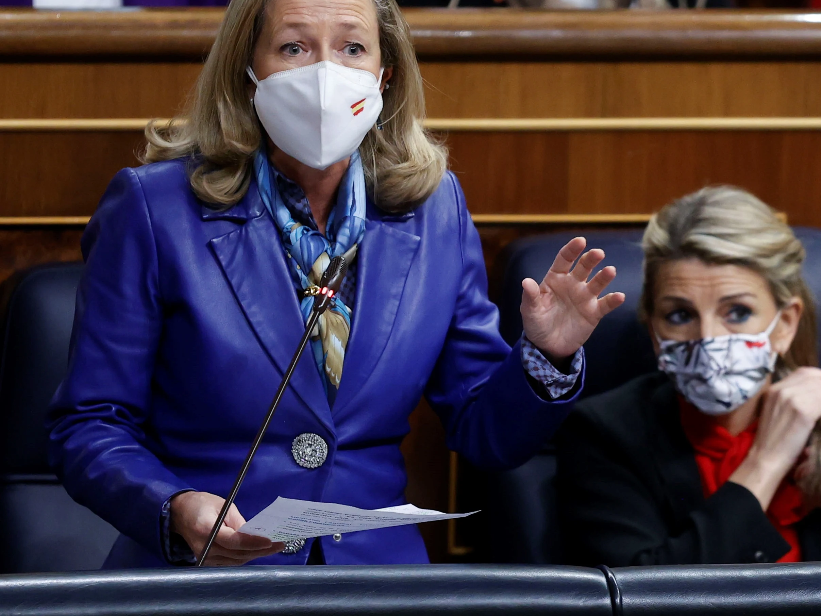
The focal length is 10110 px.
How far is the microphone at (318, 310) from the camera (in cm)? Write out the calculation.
Opposite edges: (353, 245), (197, 561)
Physical size across the view ≈ 38.4 cm
Size in the image = √((353 − 197)² + (561 − 245)²) = 352 px
Distance = focal length × physical size / size in the image = 10110 × 38.4 / 352 = 1102.9 cm
